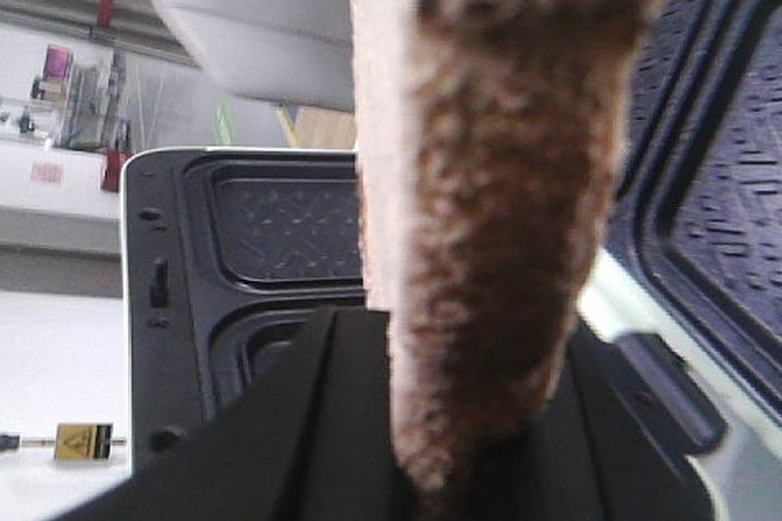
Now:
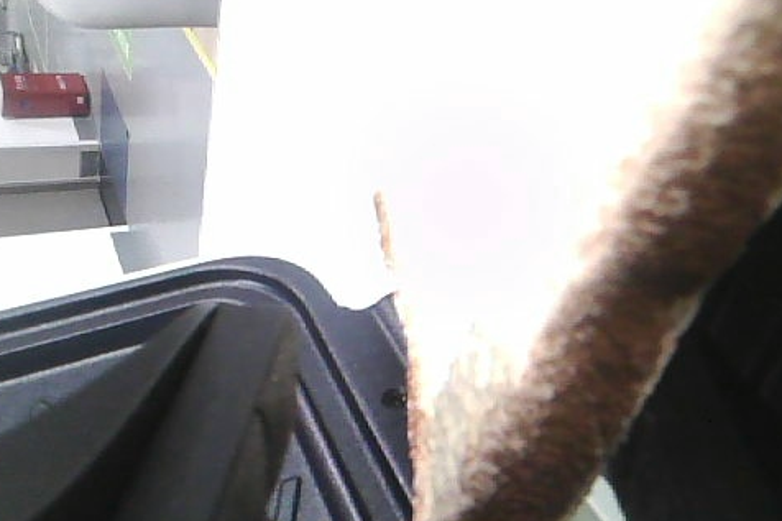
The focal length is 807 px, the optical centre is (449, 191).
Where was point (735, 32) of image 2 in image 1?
moved
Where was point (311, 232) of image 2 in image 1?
hidden
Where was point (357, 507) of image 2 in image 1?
hidden
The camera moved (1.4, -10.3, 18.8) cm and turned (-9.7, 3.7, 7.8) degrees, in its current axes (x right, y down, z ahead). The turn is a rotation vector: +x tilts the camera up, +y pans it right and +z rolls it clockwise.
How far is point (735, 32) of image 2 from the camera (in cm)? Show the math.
In image 1: it moved, so can't triangulate
Depth by eye ~ 6.2 cm
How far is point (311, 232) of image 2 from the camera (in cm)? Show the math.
In image 1: hidden, so can't triangulate
Depth by eye ~ 42.7 cm
